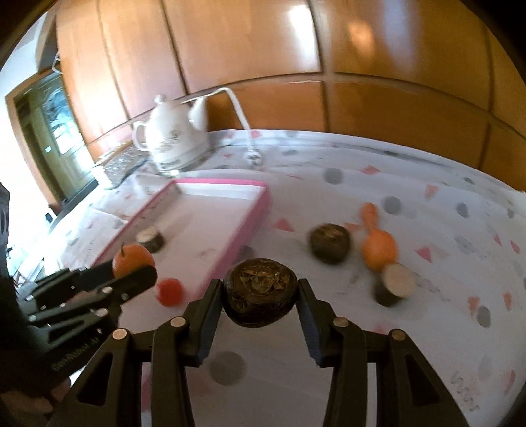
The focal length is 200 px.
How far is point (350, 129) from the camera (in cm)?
36.4
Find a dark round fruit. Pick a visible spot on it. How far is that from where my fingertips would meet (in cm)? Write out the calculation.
Where the fingertips would meet: at (259, 284), depth: about 12.9 cm
Dark round fruit: at (260, 288), depth: about 10.5 cm
Ahead = object depth - fingertip depth = 10.5 - 12.9 = -2.4 cm
Right of the fingertips: about 0.0 cm
Down from the fingertips: about -0.5 cm
Straight-line distance = sqrt(ahead^2 + right^2 + down^2) = sqrt((-2.4)^2 + 0.0^2 + (-0.5)^2) = 2.5 cm
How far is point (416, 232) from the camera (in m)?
0.199
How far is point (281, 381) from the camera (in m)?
0.123
